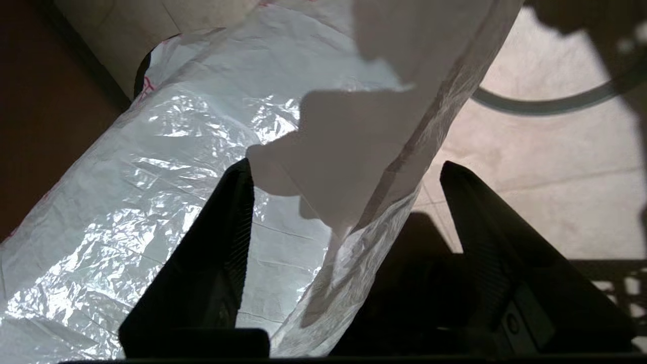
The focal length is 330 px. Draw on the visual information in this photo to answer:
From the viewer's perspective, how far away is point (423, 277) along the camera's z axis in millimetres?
641

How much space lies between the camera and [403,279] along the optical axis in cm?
67.2

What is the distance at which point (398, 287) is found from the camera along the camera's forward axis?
26.36 inches

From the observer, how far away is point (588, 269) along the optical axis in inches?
20.24

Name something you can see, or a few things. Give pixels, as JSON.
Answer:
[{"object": "bin", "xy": [546, 103]}]

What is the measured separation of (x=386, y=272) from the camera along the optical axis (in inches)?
28.16

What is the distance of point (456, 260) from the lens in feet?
2.073

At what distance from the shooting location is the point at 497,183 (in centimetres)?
49.5
